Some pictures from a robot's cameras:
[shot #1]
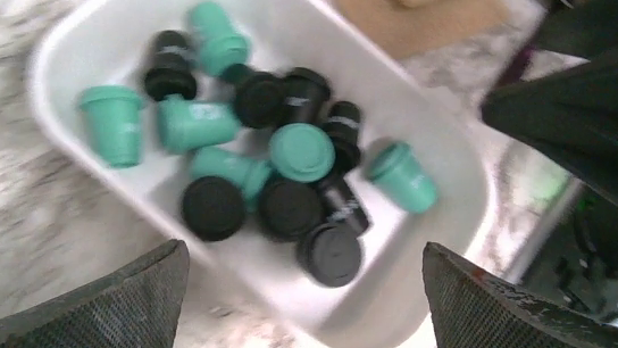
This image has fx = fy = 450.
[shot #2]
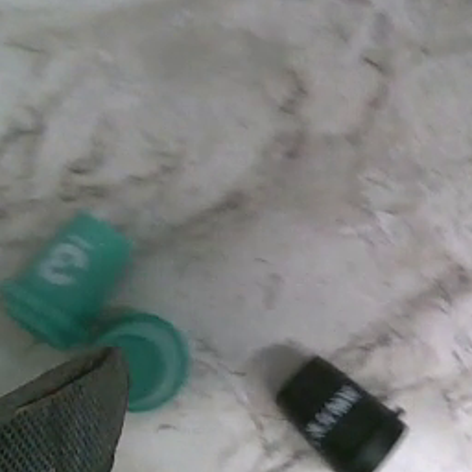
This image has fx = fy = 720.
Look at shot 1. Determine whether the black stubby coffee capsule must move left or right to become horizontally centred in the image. right
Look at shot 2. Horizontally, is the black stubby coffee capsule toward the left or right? right
